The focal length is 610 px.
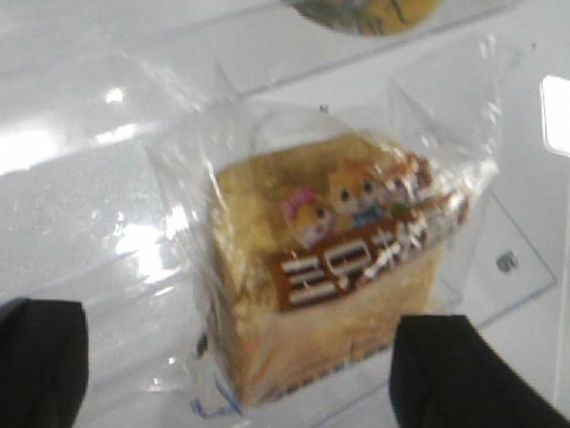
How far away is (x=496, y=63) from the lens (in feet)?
1.62

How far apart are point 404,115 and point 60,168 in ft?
0.79

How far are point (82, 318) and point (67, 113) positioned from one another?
11.48 inches

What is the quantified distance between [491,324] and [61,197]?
26.6cm

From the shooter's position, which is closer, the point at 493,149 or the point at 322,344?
the point at 322,344

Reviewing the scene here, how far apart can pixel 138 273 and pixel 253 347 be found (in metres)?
0.17

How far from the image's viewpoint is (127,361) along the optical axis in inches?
12.11

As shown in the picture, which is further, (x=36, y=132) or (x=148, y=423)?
(x=36, y=132)

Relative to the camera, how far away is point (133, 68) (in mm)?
398

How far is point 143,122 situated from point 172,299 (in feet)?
0.39

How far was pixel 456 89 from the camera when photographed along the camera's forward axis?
18.50 inches

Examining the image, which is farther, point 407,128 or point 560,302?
point 407,128

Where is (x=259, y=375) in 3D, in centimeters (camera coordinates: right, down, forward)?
(-0.8, 4.9, 18.4)

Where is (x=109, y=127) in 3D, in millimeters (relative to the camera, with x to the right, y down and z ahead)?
(-109, -54, 372)

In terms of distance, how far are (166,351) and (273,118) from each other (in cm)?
17.5

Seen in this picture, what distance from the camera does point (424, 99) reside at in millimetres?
456

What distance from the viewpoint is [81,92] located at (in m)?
0.38

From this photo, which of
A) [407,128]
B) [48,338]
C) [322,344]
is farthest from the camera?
[407,128]

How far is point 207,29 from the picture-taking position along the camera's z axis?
43.1 cm

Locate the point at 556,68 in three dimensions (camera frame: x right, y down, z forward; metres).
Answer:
(0.221, -0.118, 0.511)

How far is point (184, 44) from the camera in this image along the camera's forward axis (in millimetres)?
420

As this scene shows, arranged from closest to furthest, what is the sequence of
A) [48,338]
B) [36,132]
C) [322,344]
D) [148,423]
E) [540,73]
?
[48,338] < [322,344] < [148,423] < [36,132] < [540,73]

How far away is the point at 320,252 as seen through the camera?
166 mm
